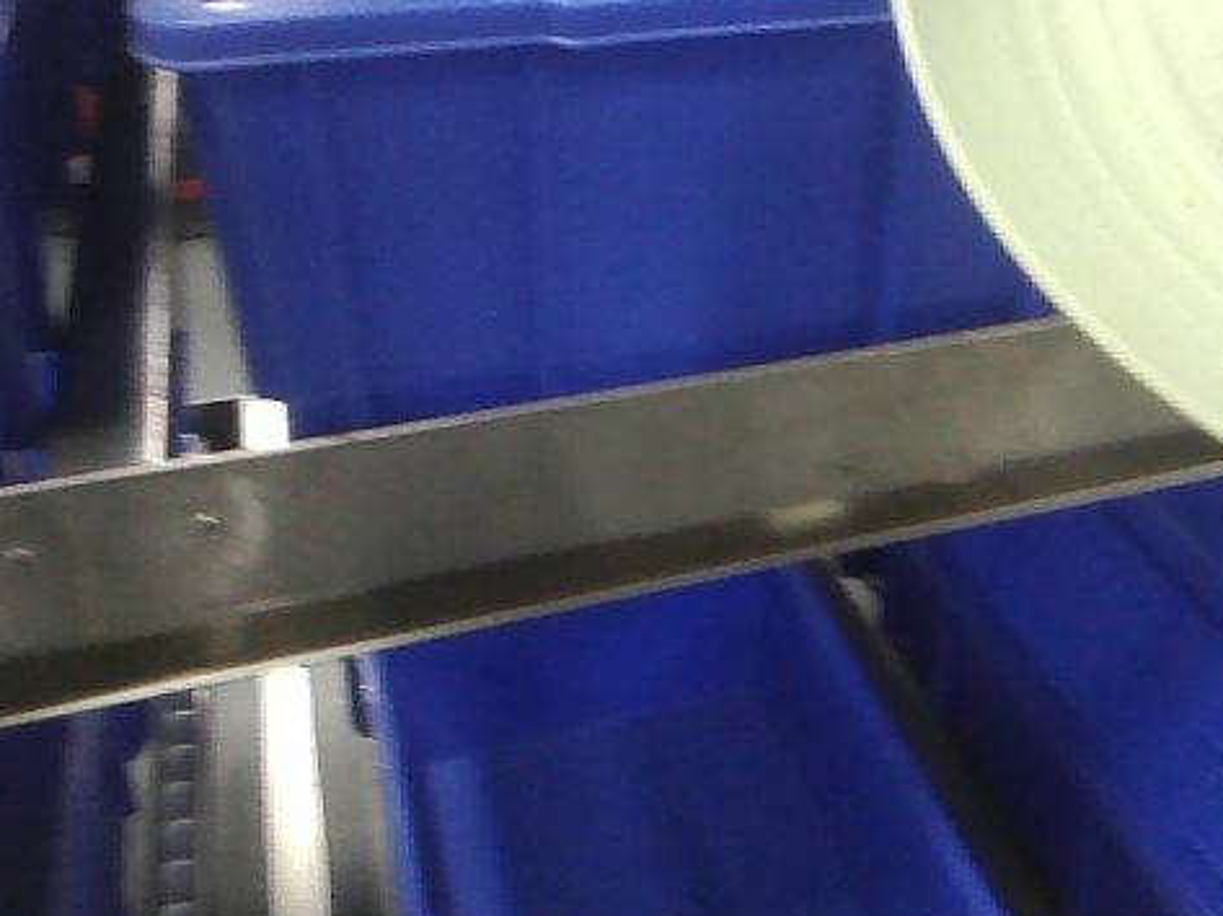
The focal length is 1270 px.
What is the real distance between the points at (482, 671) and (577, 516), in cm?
51.5
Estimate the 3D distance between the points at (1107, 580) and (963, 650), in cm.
16.8
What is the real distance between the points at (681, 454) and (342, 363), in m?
0.13
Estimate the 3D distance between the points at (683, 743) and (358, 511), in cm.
62.4
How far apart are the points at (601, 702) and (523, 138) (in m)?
0.69
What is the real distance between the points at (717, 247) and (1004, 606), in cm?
53.5
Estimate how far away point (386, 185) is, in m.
0.41
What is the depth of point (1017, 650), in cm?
88.0
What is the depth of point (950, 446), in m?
0.53
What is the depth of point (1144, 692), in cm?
78.9
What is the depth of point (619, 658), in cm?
99.4
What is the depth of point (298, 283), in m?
0.41
